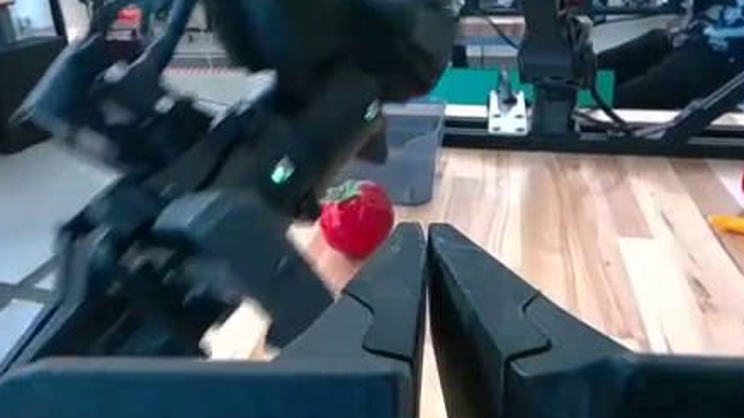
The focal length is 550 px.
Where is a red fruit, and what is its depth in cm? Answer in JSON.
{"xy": [359, 211], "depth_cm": 47.5}
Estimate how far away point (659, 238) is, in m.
0.507
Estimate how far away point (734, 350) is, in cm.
37.3
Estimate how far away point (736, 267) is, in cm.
46.0
